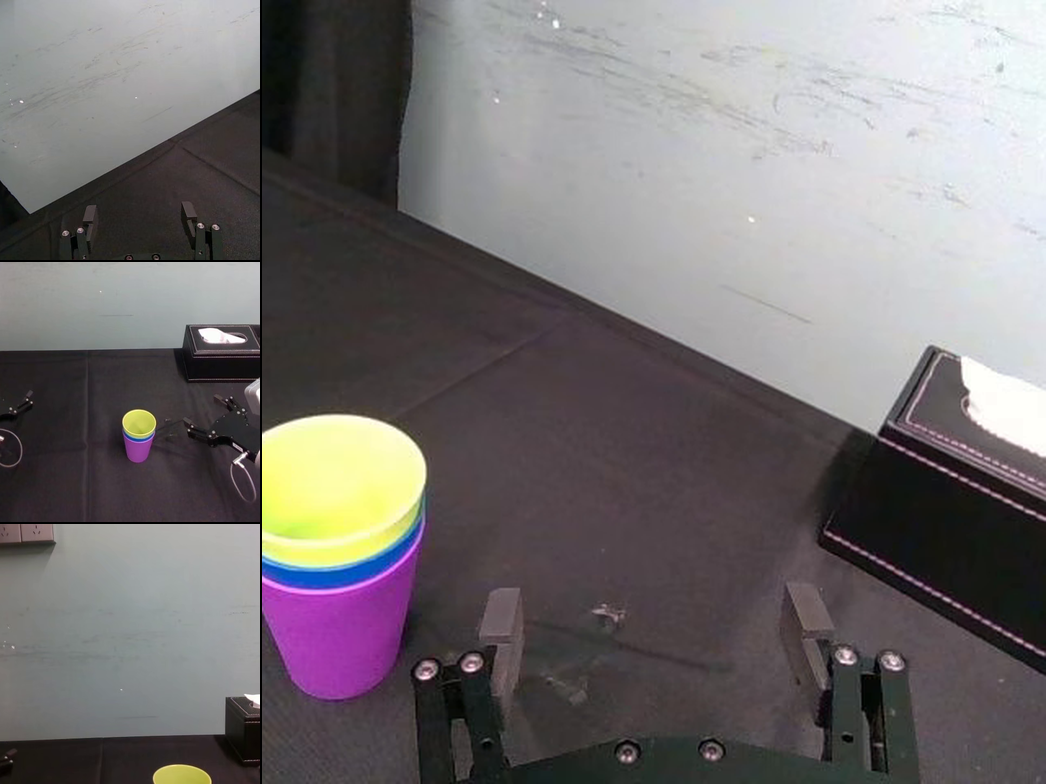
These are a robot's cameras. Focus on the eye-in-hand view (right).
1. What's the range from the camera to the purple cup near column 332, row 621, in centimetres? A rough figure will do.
Roughly 21 centimetres.
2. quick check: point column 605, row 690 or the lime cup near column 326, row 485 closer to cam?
The lime cup near column 326, row 485, I think.
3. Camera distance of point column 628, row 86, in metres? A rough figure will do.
Roughly 0.77 metres.
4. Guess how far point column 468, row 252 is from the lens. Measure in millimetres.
It's about 617 millimetres away.
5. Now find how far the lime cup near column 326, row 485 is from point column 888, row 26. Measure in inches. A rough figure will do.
About 25 inches.
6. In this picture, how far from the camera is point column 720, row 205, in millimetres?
Around 769 millimetres.
